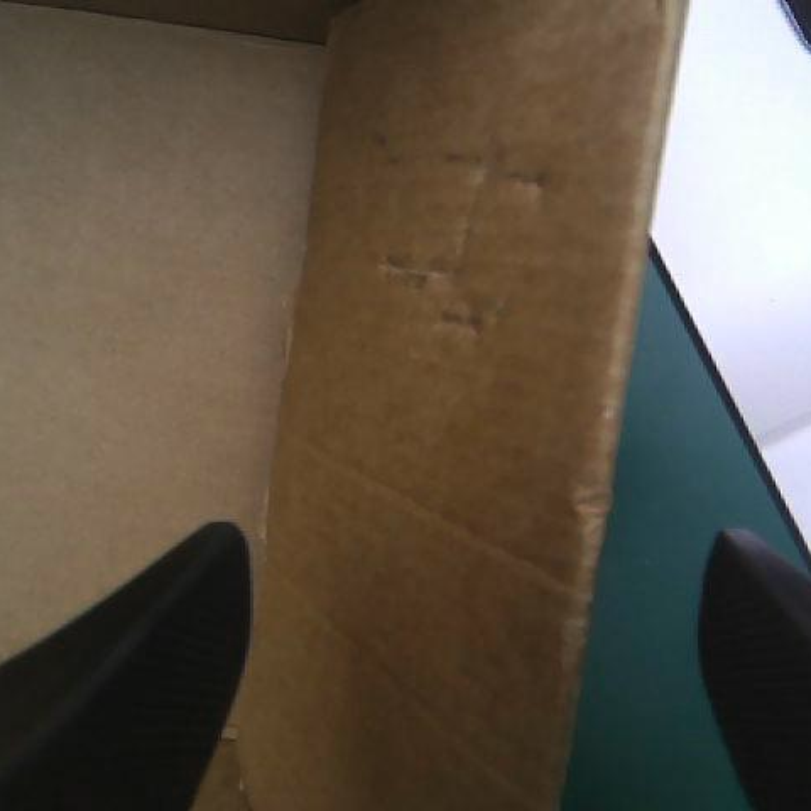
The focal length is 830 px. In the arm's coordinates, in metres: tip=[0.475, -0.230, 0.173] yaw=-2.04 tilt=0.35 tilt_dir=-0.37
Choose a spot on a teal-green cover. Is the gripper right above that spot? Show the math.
Teal-green cover: at (647, 752)
Where the gripper would land: (484, 482)
Error right in the image ≈ 0.045 m
Error up in the image ≈ -0.071 m
Image right, in the arm's axes = (cos(yaw), sin(yaw)) = (cos(-2.04), sin(-2.04)) = (-0.452, -0.892)
Image up, in the arm's axes = (-sin(yaw), cos(yaw)) = (0.892, -0.452)
Move = error right * image right + error up * image up = 0.045 * (-0.452, -0.892) + (-0.071) * (0.892, -0.452) = (-0.084, -0.008) m
Target = tip + move = (0.475, -0.230) + (-0.084, -0.008) = (0.391, -0.238) m
Distance to move = sqrt((-0.084)^2 + (-0.008)^2) = 0.084 m
Lined up (within 0.02 m)? 0.084 >= 0.02, so no
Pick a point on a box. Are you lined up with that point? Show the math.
Box: at (125, 190)
Where the gripper would land: (484, 482)
Error right in the image ≈ -0.095 m
Error up in the image ≈ 0.074 m
Image right, in the arm's axes = (cos(yaw), sin(yaw)) = (cos(-2.04), sin(-2.04)) = (-0.452, -0.892)
Image up, in the arm's axes = (-sin(yaw), cos(yaw)) = (0.892, -0.452)
Move = error right * image right + error up * image up = -0.095 * (-0.452, -0.892) + 0.074 * (0.892, -0.452) = (0.109, 0.051) m
Target = tip + move = (0.475, -0.230) + (0.109, 0.051) = (0.584, -0.179) m
Distance to move = sqrt(0.109^2 + 0.051^2) = 0.120 m
Lined up (within 0.02 m)? 0.120 >= 0.02, so no
